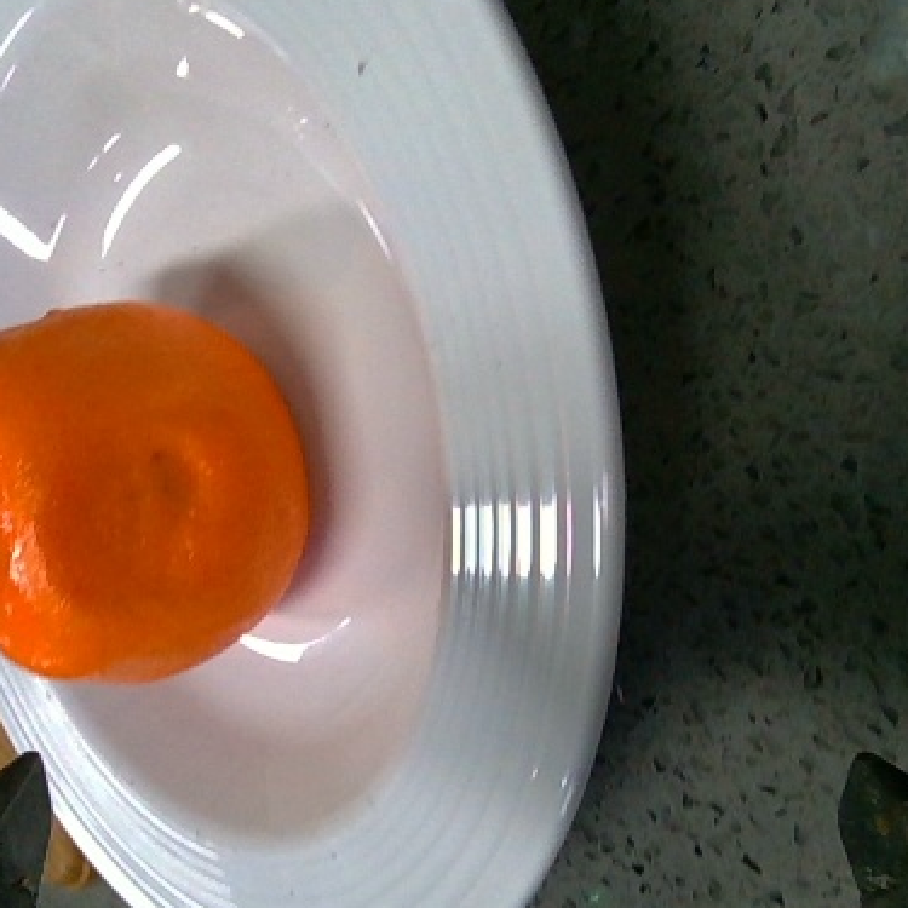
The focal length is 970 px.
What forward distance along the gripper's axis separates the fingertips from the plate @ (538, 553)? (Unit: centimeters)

2.6 cm

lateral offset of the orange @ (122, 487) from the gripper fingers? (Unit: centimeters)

Left by 4.4 cm

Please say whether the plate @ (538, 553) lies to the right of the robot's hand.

Yep

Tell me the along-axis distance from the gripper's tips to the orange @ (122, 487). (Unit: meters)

0.066 m

